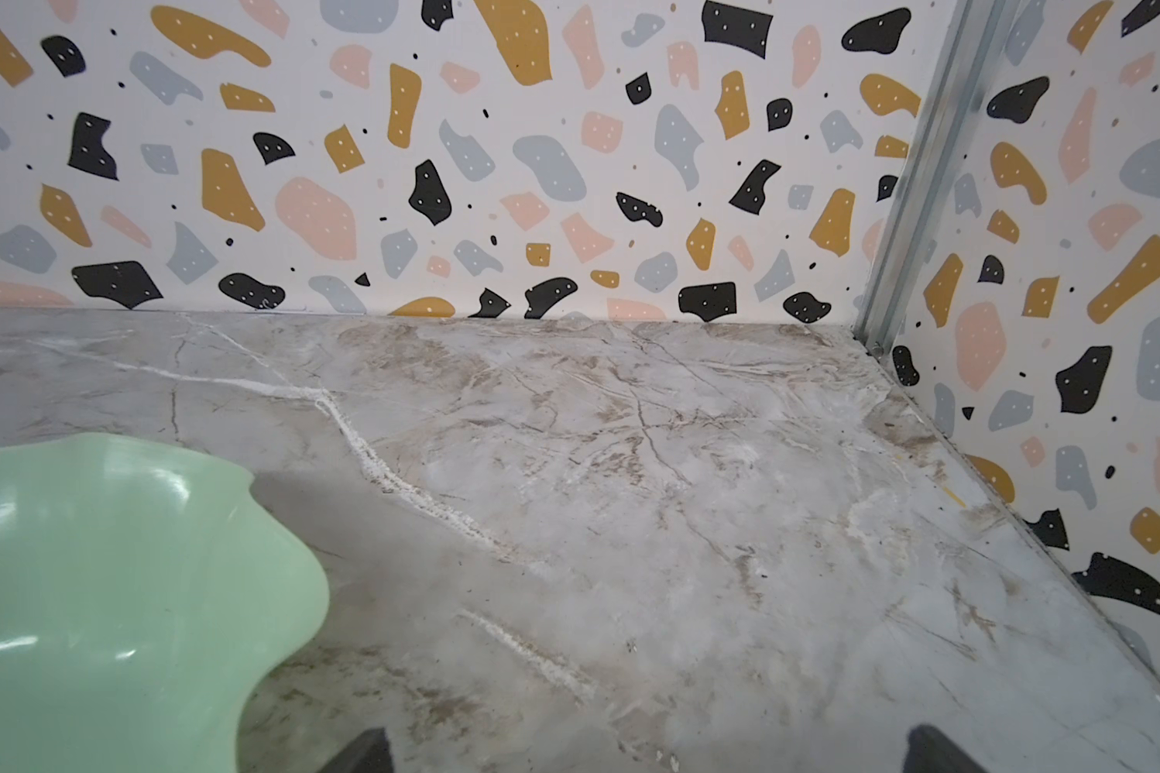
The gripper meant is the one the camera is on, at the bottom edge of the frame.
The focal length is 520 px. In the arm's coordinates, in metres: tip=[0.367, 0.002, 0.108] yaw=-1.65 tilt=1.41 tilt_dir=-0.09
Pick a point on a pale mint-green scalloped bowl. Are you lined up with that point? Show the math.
Pale mint-green scalloped bowl: pixel (116, 592)
Where the gripper would land if it went straight down: below the image
Gap right in the image: about -0.187 m
Gap up in the image: about 0.080 m
Image right, in the arm's axes = (cos(yaw), sin(yaw)) = (cos(-1.65), sin(-1.65)) = (-0.079, -0.997)
Image up, in the arm's axes = (-sin(yaw), cos(yaw)) = (0.997, -0.079)
Move = gap right * image right + gap up * image up = -0.187 * (-0.079, -0.997) + 0.080 * (0.997, -0.079) = (0.095, 0.180) m
Target = tip + move = (0.367, 0.002) + (0.095, 0.180) = (0.462, 0.182) m
Distance to move = sqrt(0.095^2 + 0.180^2) = 0.204 m
Lined up (within 0.02 m)? 0.204 >= 0.02, so no
